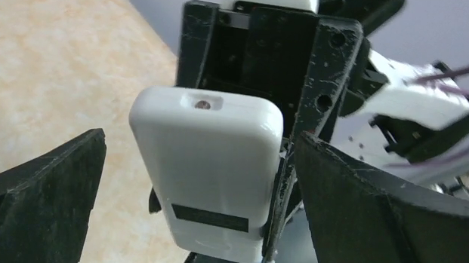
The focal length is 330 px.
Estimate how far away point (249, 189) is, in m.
0.132
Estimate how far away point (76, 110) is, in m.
0.579
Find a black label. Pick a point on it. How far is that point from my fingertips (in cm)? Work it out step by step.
Where the fingertips would meet: pixel (196, 139), depth ≈ 14.9 cm
Black label: pixel (189, 214), depth ≈ 16.0 cm
Ahead = object depth - fingertip depth = 16.0 - 14.9 = 1.1 cm
Right of the fingertips ≈ -0.3 cm
Down from the fingertips ≈ 3.8 cm
Straight-line distance = √(ahead² + right² + down²) = √(1.1² + (-0.3)² + 3.8²) = 4.0 cm
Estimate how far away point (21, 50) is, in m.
0.575
